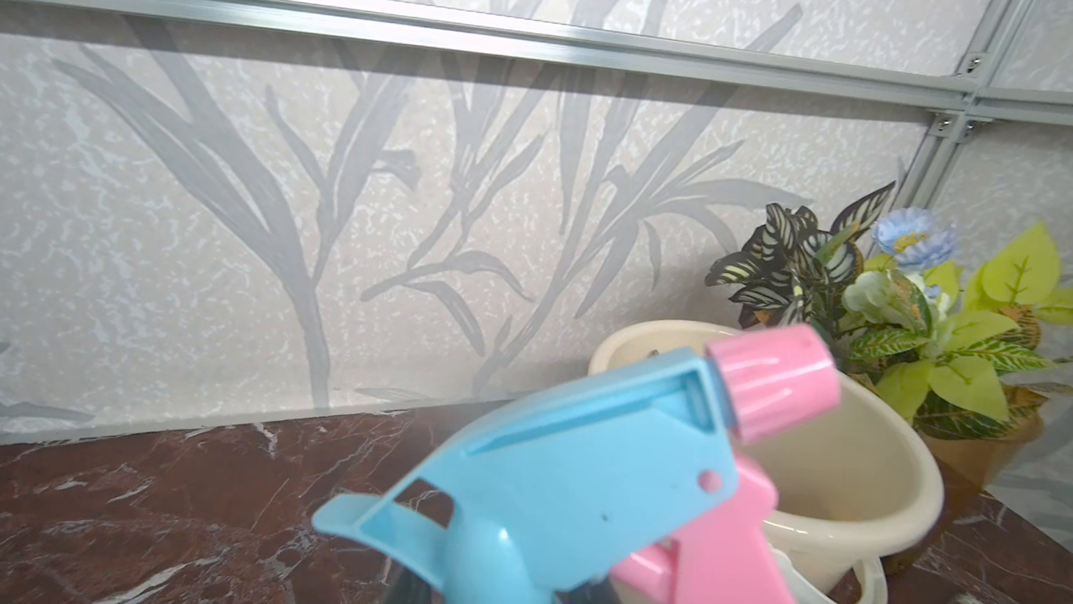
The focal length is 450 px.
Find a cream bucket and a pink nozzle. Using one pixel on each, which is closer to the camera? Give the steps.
Cream bucket: pixel (853, 471), depth: about 32.0 cm
Pink nozzle: pixel (778, 372), depth: about 6.3 cm
Comparison: 6.3 < 32.0
Closer: pink nozzle
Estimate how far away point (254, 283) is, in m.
0.484
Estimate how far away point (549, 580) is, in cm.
7.0
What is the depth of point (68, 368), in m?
0.473
